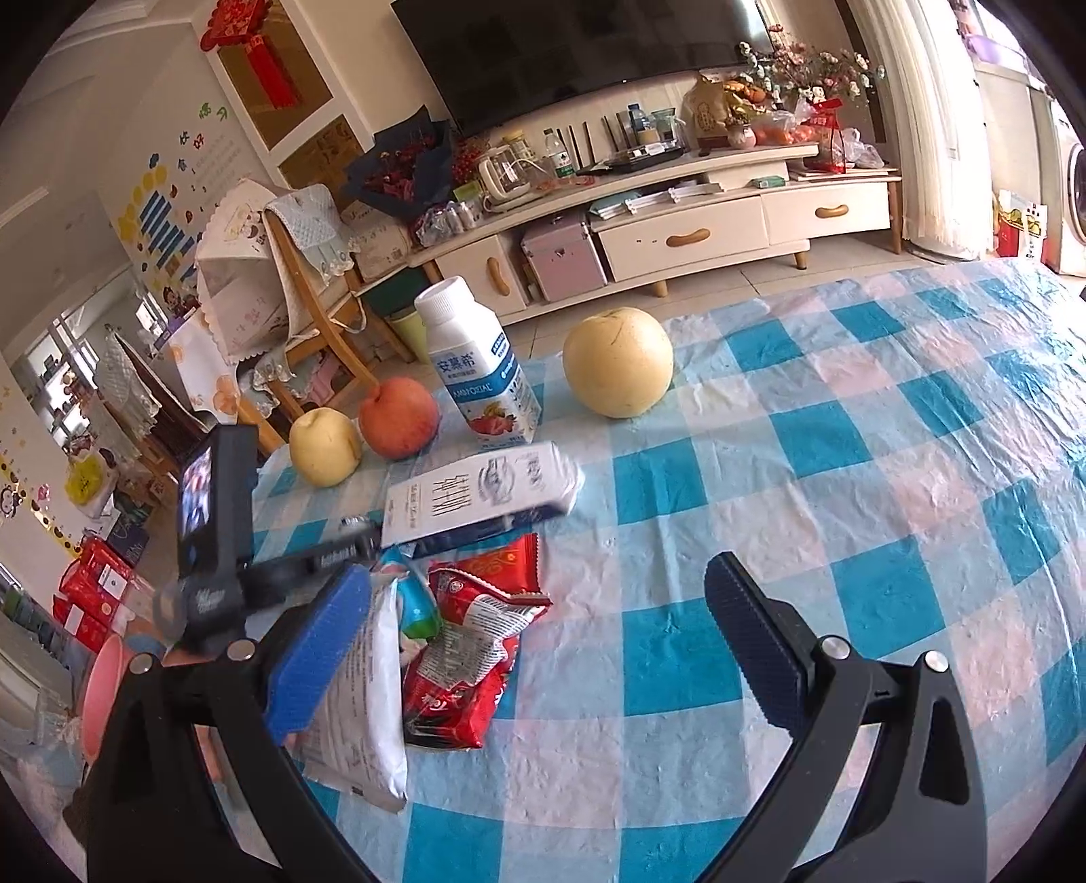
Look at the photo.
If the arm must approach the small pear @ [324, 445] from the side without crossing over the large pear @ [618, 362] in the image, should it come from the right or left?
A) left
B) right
A)
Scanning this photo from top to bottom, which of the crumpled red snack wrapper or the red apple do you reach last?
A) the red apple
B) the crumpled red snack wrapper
B)
